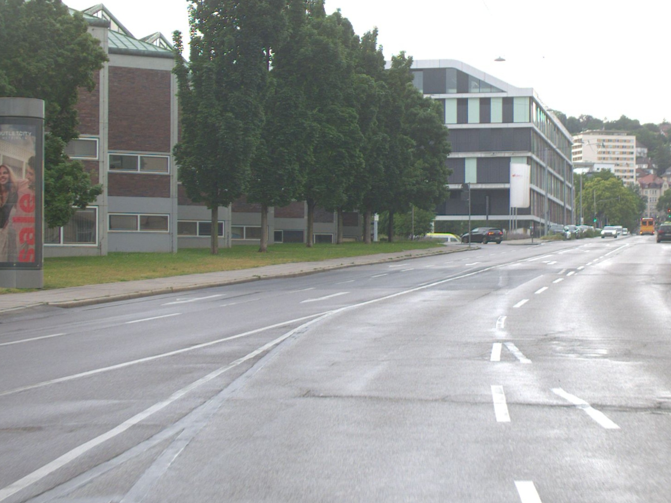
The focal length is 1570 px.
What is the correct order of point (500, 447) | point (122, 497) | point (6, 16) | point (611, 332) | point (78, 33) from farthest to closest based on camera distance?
point (78, 33)
point (6, 16)
point (611, 332)
point (500, 447)
point (122, 497)

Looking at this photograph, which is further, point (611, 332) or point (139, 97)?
point (139, 97)

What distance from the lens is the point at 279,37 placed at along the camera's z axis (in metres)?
70.6

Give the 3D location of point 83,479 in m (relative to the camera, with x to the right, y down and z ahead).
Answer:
(-1.55, 1.39, 9.71)

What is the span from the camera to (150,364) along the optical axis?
60.3 feet

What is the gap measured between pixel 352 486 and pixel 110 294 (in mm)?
27563

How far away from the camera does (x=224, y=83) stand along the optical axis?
69252mm

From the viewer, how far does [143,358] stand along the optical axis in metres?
19.4

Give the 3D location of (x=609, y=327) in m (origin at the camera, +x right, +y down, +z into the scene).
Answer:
(4.12, 1.14, 23.71)

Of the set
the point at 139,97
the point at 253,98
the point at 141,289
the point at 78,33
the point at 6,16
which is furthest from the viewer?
the point at 139,97

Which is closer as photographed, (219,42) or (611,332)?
(611,332)

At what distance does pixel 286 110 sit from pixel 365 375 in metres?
63.5

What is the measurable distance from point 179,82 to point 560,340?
56.9 m

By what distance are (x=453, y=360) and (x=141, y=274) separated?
28.8 metres

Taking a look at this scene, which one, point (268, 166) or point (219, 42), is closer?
point (219, 42)

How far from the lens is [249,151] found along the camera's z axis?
69.4m

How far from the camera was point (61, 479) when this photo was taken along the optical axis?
977 centimetres

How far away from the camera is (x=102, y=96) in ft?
218

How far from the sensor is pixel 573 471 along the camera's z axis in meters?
9.96

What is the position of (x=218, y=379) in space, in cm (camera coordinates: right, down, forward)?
(-124, 135, 1665)

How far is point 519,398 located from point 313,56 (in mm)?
66092

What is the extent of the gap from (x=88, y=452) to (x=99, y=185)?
45084mm

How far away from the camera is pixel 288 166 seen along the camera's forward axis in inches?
3117
